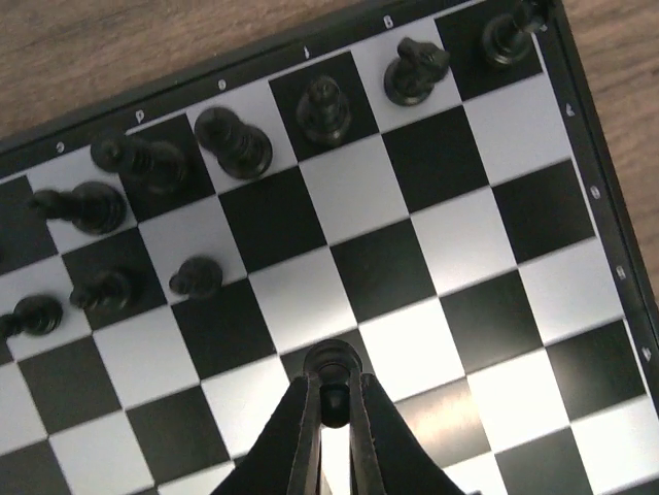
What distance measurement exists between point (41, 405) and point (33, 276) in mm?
50

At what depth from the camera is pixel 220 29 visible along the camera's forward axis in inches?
6.28

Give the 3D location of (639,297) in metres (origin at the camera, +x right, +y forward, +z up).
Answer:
(0.116, 0.151, -0.018)

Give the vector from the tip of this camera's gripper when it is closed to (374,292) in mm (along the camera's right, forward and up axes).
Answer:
(14, 55, 19)

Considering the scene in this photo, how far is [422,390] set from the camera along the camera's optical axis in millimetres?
152

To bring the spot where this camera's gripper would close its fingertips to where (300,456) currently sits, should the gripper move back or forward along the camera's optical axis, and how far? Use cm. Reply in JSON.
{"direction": "back", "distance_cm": 3.6}

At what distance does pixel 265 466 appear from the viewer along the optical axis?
55 mm

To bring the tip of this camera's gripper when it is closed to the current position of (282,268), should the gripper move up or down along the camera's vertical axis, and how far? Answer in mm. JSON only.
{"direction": "up", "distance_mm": 28}

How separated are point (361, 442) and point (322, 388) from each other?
0.98 inches

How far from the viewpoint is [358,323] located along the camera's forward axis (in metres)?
0.150

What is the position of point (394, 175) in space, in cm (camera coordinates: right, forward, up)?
(2.2, 14.7, 2.7)

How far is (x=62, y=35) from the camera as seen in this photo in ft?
0.524

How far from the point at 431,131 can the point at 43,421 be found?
183 millimetres

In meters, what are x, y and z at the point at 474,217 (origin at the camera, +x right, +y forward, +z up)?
(0.052, 0.148, 0.012)

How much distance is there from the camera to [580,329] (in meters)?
0.151

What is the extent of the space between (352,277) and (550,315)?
0.076 m

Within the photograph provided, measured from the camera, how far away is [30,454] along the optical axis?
15.4 cm

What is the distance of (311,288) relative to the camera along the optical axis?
14.9 centimetres

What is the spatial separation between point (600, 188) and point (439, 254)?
0.065 meters

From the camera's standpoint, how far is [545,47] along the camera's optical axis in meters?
0.144

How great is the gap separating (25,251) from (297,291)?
0.336ft

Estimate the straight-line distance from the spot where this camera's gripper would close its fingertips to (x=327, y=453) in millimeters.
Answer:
72
